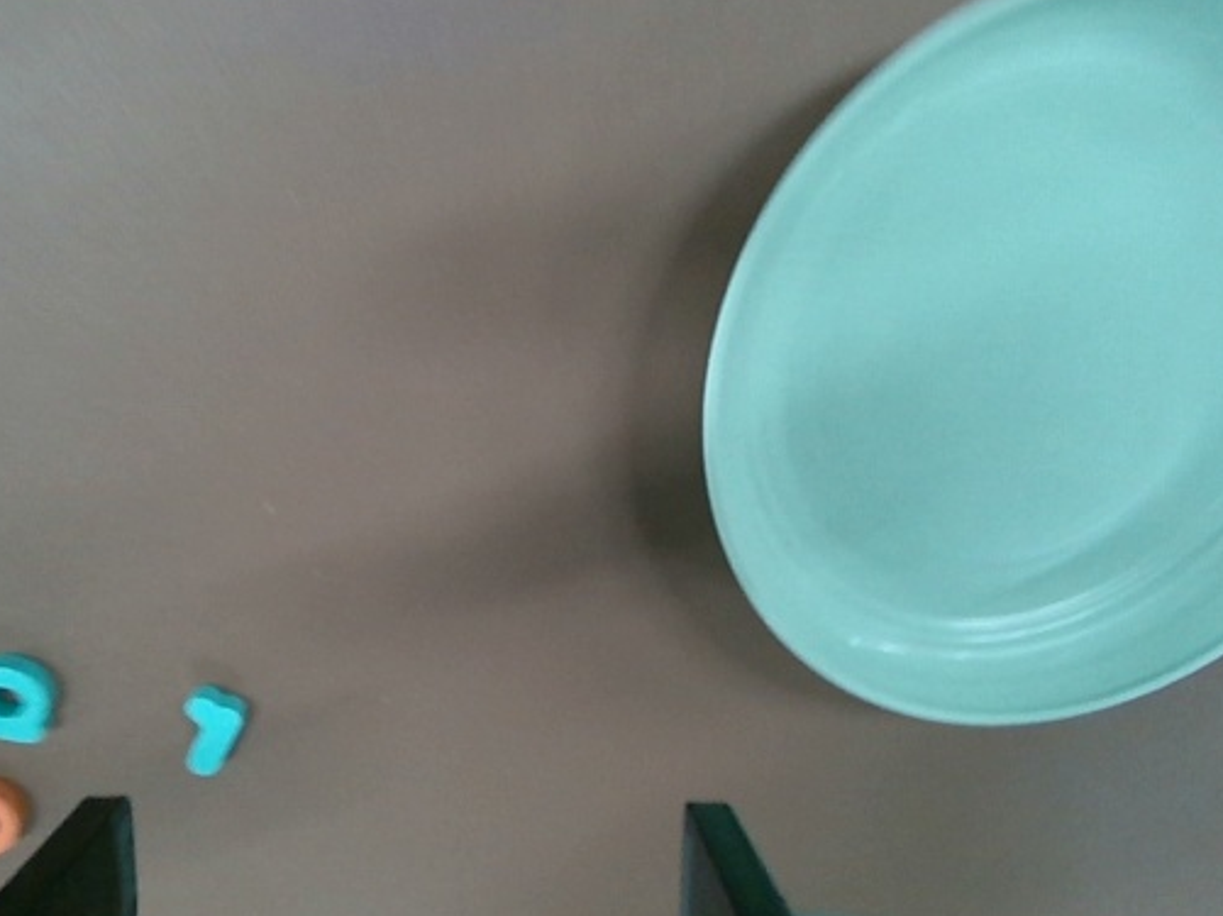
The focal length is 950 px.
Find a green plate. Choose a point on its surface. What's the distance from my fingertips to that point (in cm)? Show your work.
Where the fingertips would meet: at (417, 824), depth: about 16.4 cm
Green plate: at (980, 379), depth: about 25.9 cm
Forward = object depth - fingertip depth = 25.9 - 16.4 = 9.5 cm
Right of the fingertips: about 14.9 cm
Down from the fingertips: about -8.7 cm
Straight-line distance = sqrt(forward^2 + right^2 + down^2) = sqrt(9.5^2 + 14.9^2 + (-8.7)^2) = 19.7 cm
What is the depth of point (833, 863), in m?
0.319
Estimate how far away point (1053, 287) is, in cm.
25.2
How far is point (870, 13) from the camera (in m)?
0.229
